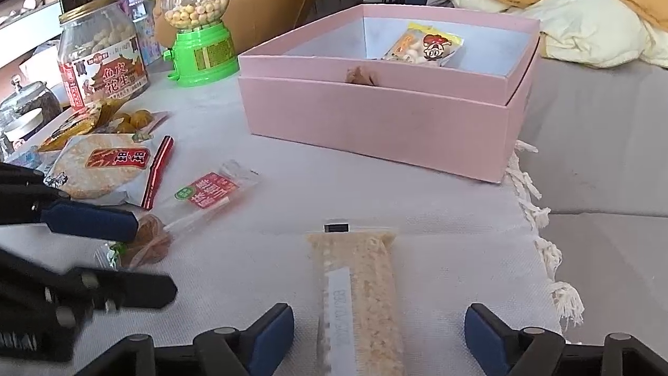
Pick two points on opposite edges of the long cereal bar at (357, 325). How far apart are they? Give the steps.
True size ≈ 2.7 cm
Edges: (319, 327), (399, 324)
Apparent size = √((399 − 319)² + (327 − 324)²) = 80 px
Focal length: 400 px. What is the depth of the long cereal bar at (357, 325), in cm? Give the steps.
Depth = focal length × true size ÷ apparent size = 400 × 2.7 ÷ 80 = 13.5 cm
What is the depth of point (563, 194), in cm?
37.6
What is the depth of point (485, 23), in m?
0.345
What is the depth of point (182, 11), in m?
0.365
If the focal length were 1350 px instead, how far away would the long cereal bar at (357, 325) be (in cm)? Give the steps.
Depth = focal length × true size ÷ apparent size = 1350 × 2.7 ÷ 80 = 45.6 cm
